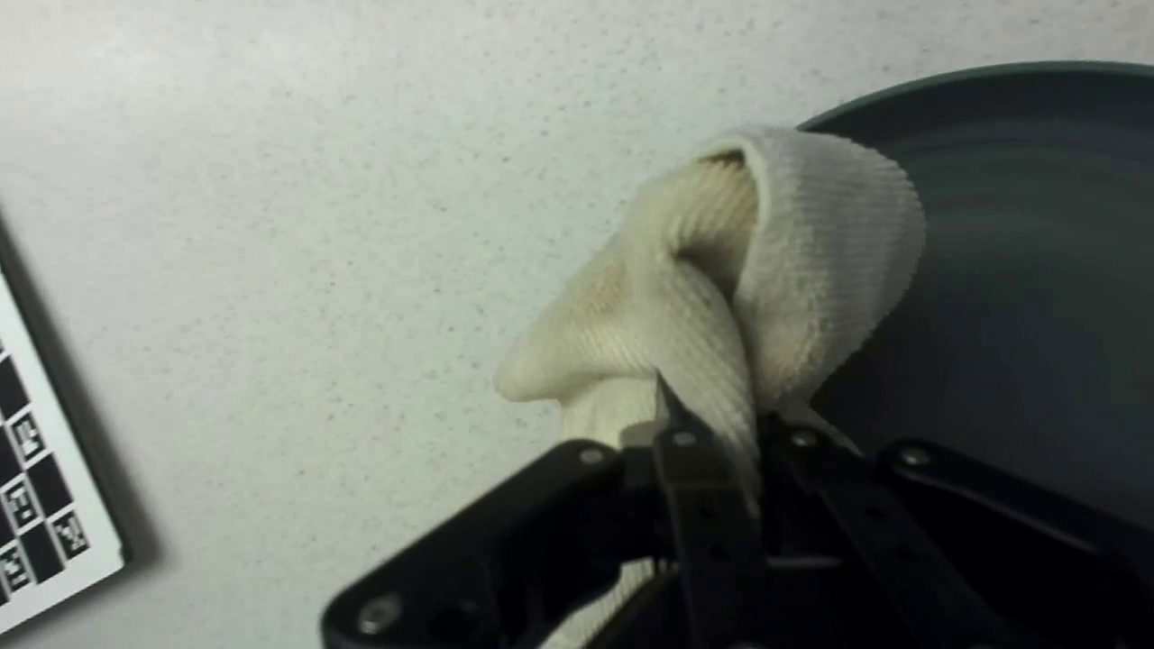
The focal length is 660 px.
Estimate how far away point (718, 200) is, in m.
0.14
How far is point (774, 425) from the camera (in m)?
0.13
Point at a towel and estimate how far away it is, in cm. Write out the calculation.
Position in the image: (746, 278)
Endpoints: (621, 224), (831, 372)
Size in pixels = √((831 - 621)² + (372 - 224)²) = 257 px
Physical size ≈ 5.7 cm
Distance = focal length · physical size / size in pixels = 660 · 5.7 / 257 = 14.6 cm
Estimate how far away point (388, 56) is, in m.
0.28
